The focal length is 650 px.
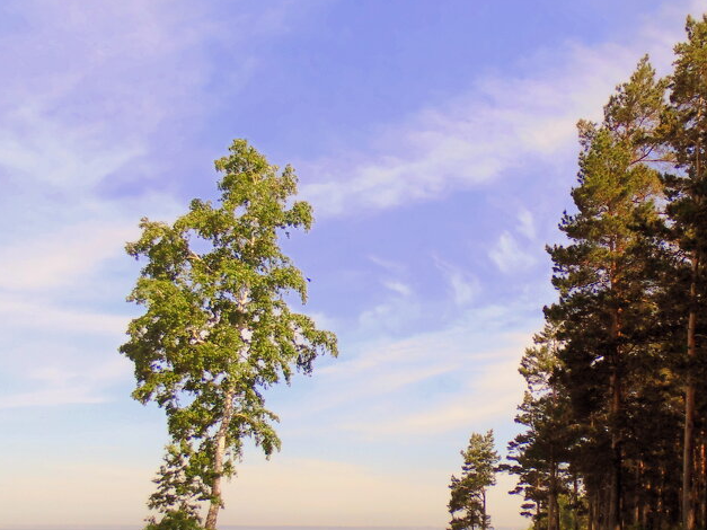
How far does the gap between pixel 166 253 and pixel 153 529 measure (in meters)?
8.56

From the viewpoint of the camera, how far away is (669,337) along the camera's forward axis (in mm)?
21865

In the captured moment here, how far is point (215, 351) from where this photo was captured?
2107cm

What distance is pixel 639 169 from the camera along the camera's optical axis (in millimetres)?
24979

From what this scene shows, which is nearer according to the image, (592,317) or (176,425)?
(176,425)

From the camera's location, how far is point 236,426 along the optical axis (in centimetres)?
2177

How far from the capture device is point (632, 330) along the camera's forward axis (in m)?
24.4

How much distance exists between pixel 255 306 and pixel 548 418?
77.0 feet

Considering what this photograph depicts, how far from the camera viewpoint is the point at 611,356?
24892 mm

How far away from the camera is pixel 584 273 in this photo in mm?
25907

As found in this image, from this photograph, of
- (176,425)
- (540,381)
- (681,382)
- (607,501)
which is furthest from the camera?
(540,381)

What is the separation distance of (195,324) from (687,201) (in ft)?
49.9

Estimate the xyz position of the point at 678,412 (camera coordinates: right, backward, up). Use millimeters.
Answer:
(16877, -31418, -7625)

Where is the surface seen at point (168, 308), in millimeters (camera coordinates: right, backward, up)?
(-5442, -20640, -1385)

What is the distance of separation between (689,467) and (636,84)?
15419 millimetres

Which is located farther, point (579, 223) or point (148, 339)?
point (579, 223)

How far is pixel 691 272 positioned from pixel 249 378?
14766 mm

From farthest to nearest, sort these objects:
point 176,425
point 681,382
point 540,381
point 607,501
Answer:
point 540,381, point 607,501, point 681,382, point 176,425

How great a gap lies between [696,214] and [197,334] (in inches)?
598

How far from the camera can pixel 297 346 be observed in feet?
76.3

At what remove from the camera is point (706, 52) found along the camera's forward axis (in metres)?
21.4

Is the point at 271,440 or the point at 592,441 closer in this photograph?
the point at 271,440

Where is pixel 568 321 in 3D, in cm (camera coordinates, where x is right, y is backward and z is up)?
(918, -2675, -242)
